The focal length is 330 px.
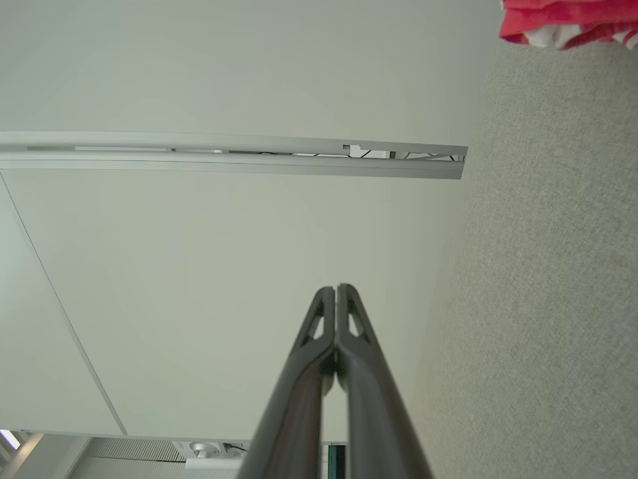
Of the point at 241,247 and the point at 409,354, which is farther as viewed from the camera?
the point at 409,354

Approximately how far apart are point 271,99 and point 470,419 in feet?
2.02

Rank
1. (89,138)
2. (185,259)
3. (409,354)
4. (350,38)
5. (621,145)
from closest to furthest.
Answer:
(621,145) → (350,38) → (89,138) → (185,259) → (409,354)

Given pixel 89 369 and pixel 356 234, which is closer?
pixel 356 234

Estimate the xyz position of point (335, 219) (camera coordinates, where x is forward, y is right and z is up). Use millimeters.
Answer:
(750, 38, 45)

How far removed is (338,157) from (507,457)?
0.59m

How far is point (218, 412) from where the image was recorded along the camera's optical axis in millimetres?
1078

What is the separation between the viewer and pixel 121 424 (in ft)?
3.73

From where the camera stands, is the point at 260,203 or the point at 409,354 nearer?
the point at 260,203

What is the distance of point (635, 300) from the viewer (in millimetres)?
139

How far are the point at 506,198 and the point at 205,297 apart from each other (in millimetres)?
778

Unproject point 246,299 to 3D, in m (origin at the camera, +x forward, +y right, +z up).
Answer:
(0.865, -0.192, -0.160)

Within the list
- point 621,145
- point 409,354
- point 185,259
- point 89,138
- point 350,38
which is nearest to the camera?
point 621,145

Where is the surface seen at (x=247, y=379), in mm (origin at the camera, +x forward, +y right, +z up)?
(1001, -225, -438)

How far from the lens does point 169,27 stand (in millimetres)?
608

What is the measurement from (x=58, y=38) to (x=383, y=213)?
703 mm

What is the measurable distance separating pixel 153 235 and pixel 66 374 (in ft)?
2.11

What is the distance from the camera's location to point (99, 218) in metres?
0.78

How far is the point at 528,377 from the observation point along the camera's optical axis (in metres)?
0.21

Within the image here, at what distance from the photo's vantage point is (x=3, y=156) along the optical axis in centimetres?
73.0

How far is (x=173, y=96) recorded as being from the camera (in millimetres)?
660

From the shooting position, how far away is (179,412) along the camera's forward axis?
108.7cm

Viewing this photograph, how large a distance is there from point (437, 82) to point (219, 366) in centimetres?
92.9
